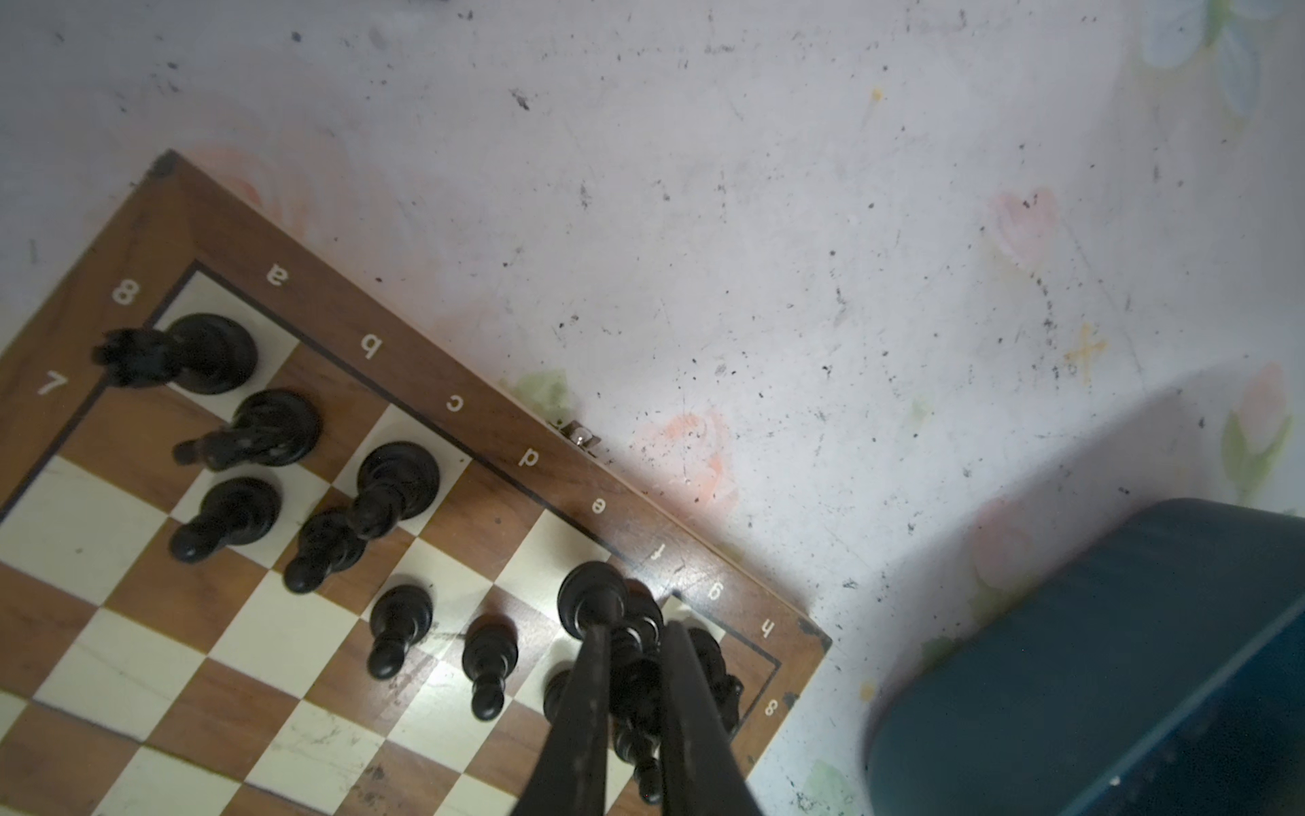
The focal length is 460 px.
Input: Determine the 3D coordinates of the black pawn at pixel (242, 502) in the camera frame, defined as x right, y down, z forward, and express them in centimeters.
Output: (-9.5, 2.5, 11.0)
